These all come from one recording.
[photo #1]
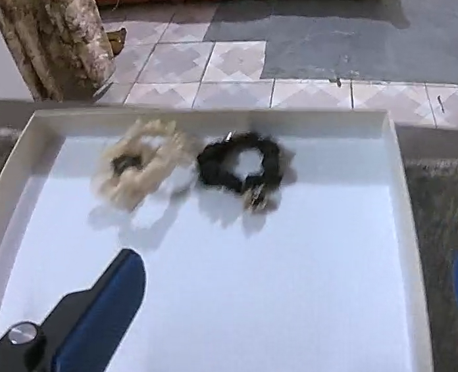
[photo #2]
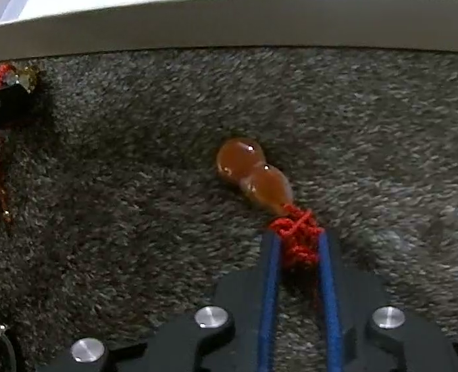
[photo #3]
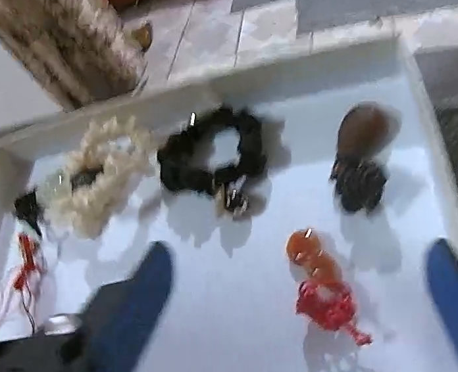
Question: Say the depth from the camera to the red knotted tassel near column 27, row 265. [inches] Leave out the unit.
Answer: 10.3

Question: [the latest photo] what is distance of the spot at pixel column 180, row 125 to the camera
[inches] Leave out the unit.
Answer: 10.2

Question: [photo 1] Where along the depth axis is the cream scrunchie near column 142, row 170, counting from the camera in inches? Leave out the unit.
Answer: 12.2

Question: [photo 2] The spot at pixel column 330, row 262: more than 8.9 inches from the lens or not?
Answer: No.

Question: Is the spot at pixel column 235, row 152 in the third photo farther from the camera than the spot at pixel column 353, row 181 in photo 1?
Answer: No.

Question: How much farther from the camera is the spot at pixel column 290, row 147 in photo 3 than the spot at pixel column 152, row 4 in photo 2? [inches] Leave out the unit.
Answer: 2.9

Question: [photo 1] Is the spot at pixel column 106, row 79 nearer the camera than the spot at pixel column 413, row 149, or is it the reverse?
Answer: spot at pixel column 413, row 149

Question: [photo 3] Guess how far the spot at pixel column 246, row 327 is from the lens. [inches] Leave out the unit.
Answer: 7.3

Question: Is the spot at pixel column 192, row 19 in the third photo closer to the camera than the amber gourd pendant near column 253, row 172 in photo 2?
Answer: No.

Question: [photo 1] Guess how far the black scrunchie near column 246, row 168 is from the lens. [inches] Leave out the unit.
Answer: 12.9

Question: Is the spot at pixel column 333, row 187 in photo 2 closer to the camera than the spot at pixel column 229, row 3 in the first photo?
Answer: Yes.

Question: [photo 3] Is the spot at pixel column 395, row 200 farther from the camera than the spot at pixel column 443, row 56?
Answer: No.

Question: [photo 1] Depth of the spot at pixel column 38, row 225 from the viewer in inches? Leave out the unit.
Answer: 12.8

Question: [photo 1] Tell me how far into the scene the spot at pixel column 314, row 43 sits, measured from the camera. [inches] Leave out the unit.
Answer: 67.4

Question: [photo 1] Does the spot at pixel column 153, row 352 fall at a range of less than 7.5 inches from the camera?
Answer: No.

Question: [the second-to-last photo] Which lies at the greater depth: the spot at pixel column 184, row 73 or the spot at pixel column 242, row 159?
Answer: spot at pixel column 184, row 73

